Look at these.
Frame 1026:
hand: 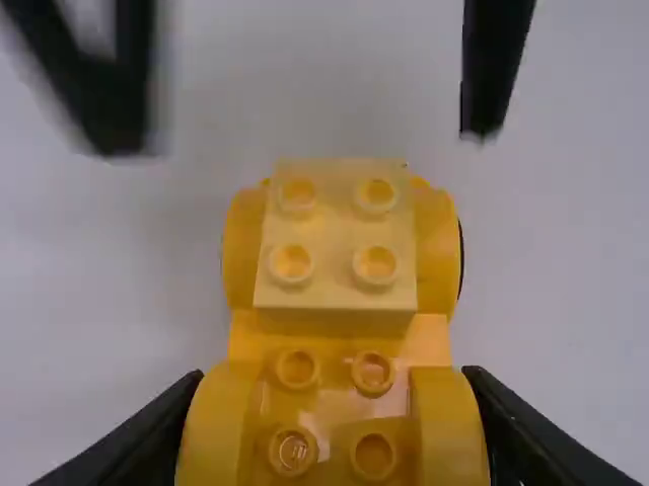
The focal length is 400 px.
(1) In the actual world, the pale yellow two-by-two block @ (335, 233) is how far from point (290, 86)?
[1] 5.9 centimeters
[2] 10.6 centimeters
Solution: 2
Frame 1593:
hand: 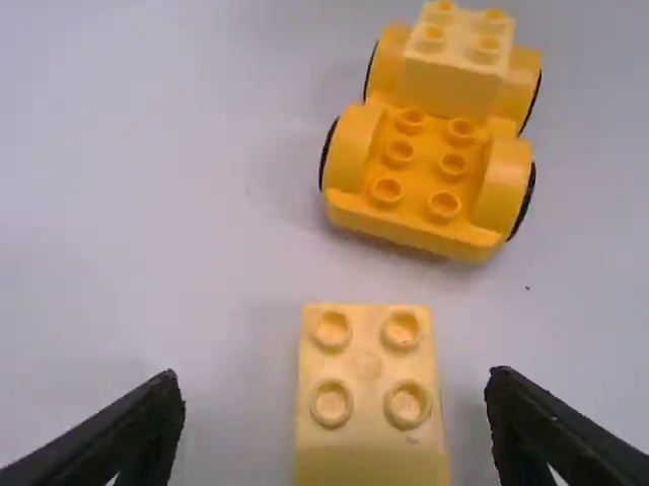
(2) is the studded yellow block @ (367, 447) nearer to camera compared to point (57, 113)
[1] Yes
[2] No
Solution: 1
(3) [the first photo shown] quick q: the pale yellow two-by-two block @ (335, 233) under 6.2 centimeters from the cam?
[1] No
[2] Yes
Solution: 1
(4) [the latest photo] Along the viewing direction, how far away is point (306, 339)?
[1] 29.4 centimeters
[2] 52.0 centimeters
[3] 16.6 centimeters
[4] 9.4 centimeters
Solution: 4
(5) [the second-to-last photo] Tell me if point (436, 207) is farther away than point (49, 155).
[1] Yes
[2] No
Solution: 2
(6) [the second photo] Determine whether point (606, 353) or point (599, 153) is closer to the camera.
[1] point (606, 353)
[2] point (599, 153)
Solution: 1
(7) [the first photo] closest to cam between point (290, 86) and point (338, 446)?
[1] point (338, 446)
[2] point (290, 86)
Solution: 1
